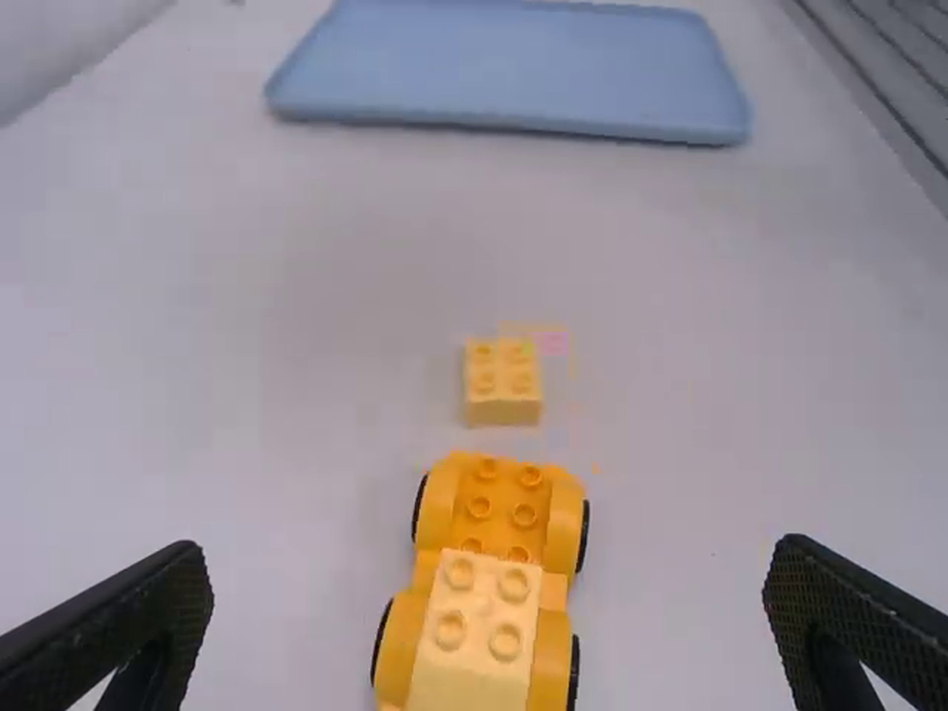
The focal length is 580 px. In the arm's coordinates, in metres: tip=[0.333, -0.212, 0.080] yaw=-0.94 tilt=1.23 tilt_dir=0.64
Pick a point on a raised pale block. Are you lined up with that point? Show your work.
Raised pale block: pixel (479, 630)
Where the gripper would land, going straight down: (499, 702)
Offset right in the picture ~ -0.005 m
Offset up in the picture ~ 0.019 m
Picture right, in the arm's axes = (cos(yaw), sin(yaw)) = (cos(-0.94), sin(-0.94)) = (0.590, -0.808)
Picture up, in the arm's axes = (-sin(yaw), cos(yaw)) = (0.808, 0.590)
Move = offset right * picture right + offset up * picture up = -0.005 * (0.590, -0.808) + 0.019 * (0.808, 0.590) = (0.012, 0.015) m
New position = tip + move = (0.333, -0.212) + (0.012, 0.015) = (0.345, -0.197) m
Length of the move = sqrt(0.012**2 + 0.015**2) = 0.019 m
Lined up (within 0.02 m)? 0.019 < 0.02, so yes
